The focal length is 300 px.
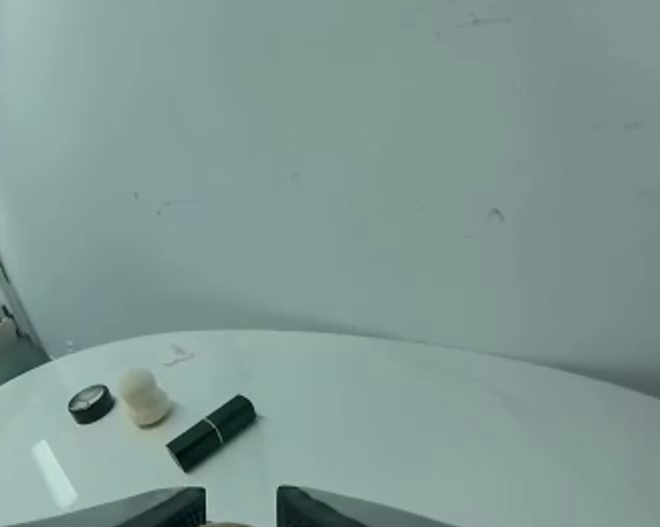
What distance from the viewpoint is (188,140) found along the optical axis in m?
0.373

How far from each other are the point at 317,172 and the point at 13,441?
0.446m

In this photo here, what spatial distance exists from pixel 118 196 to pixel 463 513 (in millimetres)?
652

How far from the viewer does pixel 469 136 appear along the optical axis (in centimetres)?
24.0

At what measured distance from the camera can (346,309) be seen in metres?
0.337

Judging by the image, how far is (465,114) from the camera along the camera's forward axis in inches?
9.32

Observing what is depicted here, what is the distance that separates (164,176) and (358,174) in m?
0.295

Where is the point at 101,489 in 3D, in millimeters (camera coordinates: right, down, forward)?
(-161, 161, 139)

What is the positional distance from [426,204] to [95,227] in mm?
687

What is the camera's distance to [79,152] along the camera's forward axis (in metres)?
0.522

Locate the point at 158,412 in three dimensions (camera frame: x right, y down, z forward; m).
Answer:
(-0.145, 0.126, 0.212)

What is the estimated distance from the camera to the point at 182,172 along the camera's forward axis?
1.300ft

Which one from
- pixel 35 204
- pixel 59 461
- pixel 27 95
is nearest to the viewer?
pixel 59 461

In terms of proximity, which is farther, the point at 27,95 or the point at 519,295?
the point at 27,95

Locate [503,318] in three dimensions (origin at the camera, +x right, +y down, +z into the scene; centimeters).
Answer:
(15.1, 4.0, 26.1)

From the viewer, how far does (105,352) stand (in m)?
0.363

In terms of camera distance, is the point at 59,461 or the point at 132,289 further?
the point at 132,289

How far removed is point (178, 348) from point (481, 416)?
1.126ft

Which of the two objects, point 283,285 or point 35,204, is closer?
point 283,285

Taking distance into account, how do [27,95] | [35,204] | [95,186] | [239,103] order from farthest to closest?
1. [35,204]
2. [27,95]
3. [95,186]
4. [239,103]

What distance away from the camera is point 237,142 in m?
0.341

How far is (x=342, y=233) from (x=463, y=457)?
0.722 ft

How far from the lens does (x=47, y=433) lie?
19.4 cm
